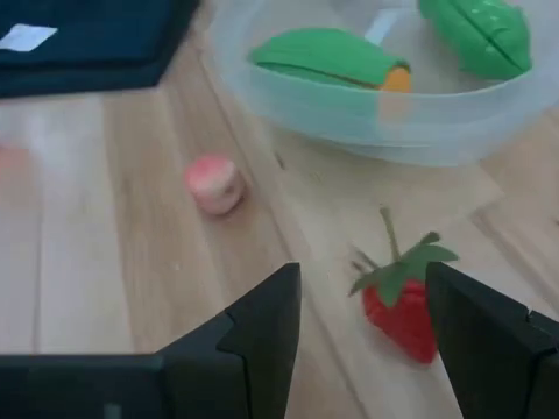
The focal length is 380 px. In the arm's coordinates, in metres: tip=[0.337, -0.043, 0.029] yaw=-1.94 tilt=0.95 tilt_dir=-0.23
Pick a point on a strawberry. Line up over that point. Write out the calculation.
Strawberry: at (403, 305)
Where the gripper would land: (371, 301)
Gap right in the image: about 0.011 m
Gap up in the image: about -0.002 m
Image right, in the arm's axes = (cos(yaw), sin(yaw)) = (cos(-1.94), sin(-1.94)) = (-0.361, -0.933)
Image up, in the arm's axes = (-sin(yaw), cos(yaw)) = (0.933, -0.361)
Move = gap right * image right + gap up * image up = 0.011 * (-0.361, -0.933) + (-0.002) * (0.933, -0.361) = (-0.006, -0.010) m
New position = tip + move = (0.337, -0.043) + (-0.006, -0.010) = (0.331, -0.053) m
Length of the move = sqrt((-0.006)^2 + (-0.010)^2) = 0.012 m
Lined up before moving (within 0.02 m)? 0.012 < 0.02, so yes
